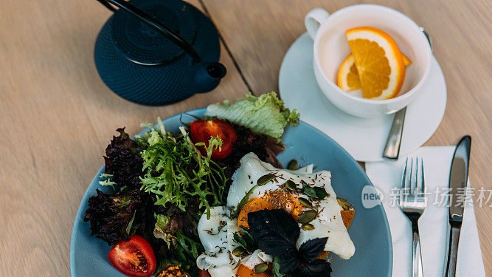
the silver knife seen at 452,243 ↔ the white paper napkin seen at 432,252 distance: 1.9 centimeters
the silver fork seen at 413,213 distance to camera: 56.1 centimeters
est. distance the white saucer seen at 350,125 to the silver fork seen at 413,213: 10.3 centimeters
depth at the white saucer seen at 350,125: 58.5 centimeters
